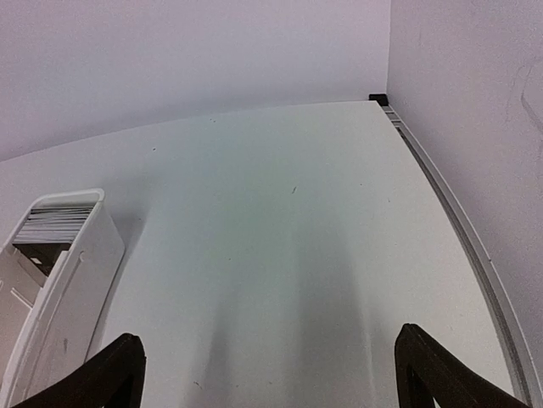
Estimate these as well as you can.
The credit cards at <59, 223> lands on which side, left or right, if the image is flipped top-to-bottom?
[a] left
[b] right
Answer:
a
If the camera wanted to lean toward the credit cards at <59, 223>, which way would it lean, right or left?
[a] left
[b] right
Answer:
a
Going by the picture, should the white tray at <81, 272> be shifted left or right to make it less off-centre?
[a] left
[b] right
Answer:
b
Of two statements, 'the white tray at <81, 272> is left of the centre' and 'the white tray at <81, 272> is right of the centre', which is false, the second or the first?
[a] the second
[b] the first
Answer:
a
